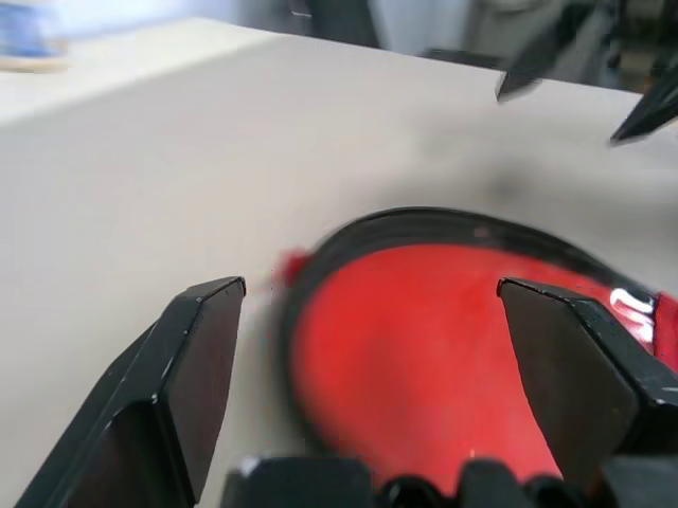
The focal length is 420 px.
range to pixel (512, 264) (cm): 24.2
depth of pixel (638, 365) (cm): 6.3
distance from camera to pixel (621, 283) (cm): 23.0
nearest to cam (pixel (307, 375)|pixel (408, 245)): pixel (307, 375)
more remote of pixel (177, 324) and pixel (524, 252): pixel (524, 252)
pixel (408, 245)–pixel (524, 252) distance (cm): 7.0
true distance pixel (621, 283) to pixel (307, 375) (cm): 18.4
